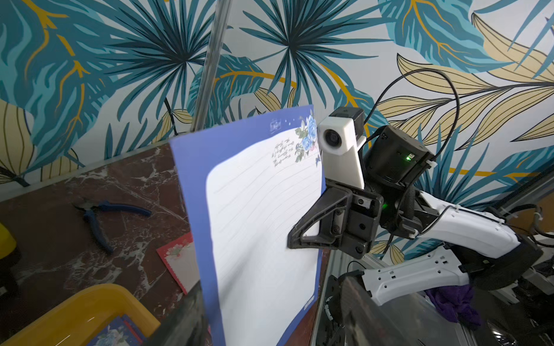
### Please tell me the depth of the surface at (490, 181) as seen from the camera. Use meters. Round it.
0.58

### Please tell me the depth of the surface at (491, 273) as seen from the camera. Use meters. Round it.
0.37

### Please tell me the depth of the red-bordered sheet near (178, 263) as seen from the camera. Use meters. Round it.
0.47

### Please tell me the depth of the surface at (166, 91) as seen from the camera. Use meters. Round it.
0.67

